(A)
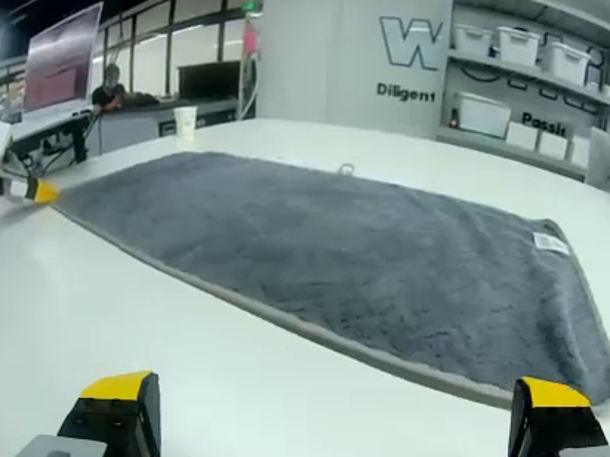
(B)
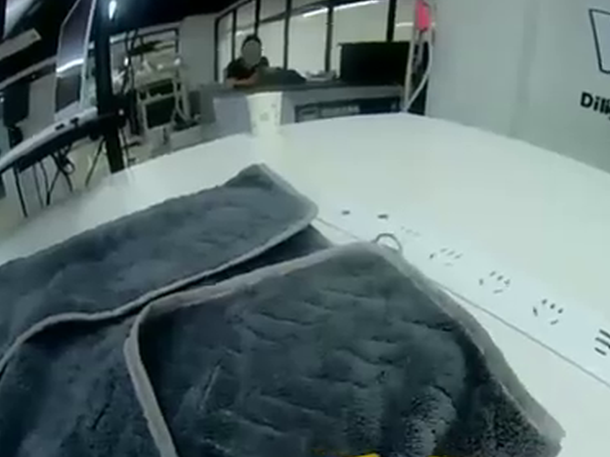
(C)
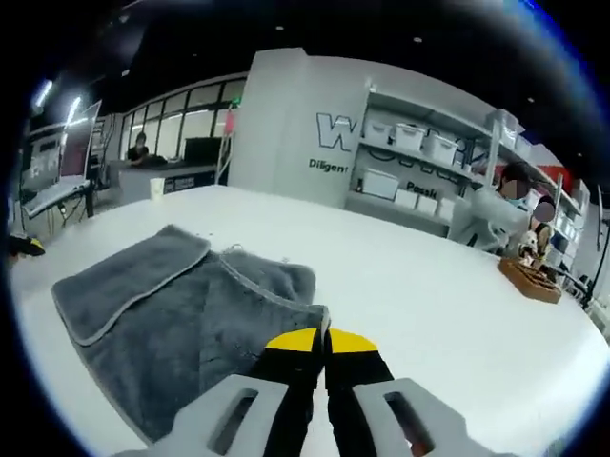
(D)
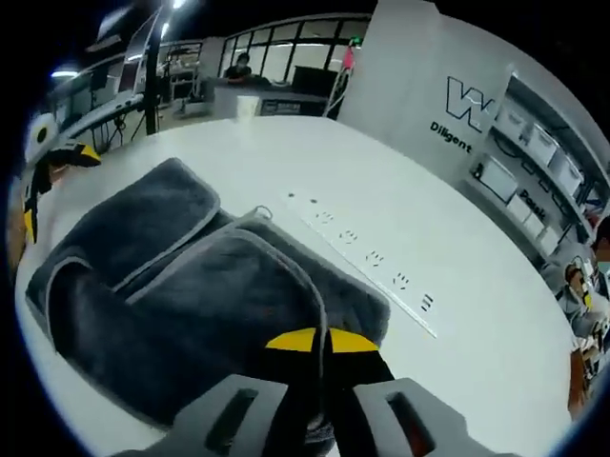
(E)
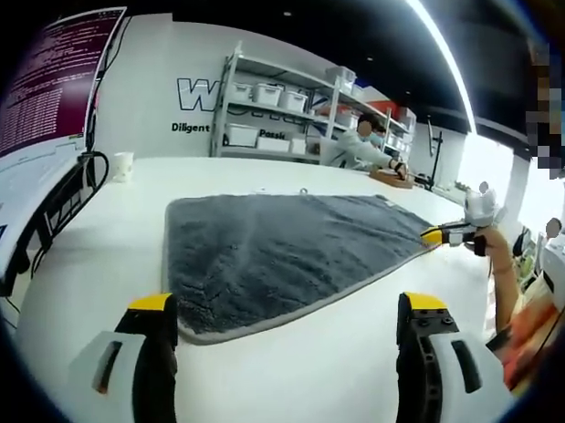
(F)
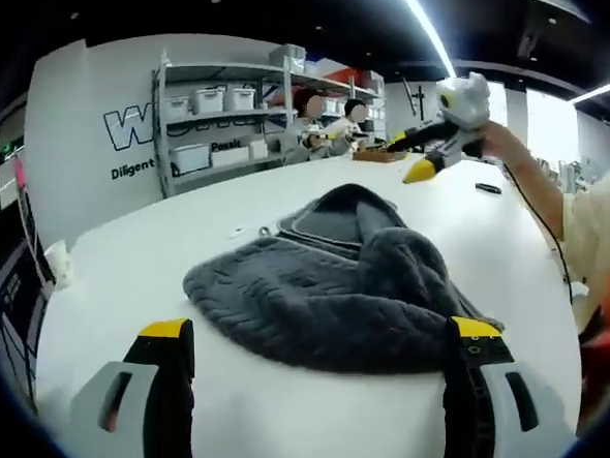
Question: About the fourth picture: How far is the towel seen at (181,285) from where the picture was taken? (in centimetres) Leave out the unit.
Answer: 13.6

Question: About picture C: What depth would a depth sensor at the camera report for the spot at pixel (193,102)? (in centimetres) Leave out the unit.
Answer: 302.5

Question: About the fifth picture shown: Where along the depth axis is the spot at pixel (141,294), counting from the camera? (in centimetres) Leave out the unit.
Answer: 14.4

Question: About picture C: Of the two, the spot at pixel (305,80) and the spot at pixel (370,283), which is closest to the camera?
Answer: spot at pixel (370,283)

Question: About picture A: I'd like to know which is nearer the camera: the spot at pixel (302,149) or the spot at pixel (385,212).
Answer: spot at pixel (385,212)

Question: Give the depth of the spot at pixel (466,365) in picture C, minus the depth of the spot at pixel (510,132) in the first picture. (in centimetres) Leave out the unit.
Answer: -163.2

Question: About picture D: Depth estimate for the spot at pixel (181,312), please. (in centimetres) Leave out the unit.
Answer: 11.9

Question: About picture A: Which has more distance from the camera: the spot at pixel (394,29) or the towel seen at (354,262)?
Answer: spot at pixel (394,29)

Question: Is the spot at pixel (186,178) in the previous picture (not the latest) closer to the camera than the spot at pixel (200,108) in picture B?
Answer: Yes.

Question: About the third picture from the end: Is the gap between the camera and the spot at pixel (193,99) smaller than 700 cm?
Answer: Yes.

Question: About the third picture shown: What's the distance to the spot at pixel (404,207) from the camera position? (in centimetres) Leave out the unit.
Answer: 194.8

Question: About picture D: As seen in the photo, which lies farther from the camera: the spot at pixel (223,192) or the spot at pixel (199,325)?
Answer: spot at pixel (223,192)

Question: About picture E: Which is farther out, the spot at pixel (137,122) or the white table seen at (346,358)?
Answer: spot at pixel (137,122)

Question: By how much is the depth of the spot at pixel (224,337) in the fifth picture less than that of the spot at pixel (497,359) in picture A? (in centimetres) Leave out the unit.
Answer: 3.0

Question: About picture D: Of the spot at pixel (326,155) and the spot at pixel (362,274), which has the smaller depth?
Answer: spot at pixel (362,274)

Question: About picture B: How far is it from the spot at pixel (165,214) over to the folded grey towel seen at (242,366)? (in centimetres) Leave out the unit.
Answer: 20.8

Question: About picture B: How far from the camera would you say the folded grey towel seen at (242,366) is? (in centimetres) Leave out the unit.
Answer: 13.7

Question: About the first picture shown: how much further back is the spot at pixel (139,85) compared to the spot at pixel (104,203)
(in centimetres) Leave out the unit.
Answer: 400.2

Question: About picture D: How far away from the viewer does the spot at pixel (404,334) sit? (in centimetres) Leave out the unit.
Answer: 17.1

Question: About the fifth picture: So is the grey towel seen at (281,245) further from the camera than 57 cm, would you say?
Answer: No.

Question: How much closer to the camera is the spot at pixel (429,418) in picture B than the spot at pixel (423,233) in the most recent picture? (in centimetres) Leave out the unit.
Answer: 24.6

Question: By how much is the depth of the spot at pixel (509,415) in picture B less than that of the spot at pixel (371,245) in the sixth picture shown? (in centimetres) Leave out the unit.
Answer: 13.5

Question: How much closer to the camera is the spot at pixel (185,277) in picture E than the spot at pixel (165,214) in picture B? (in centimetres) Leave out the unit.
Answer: 12.5

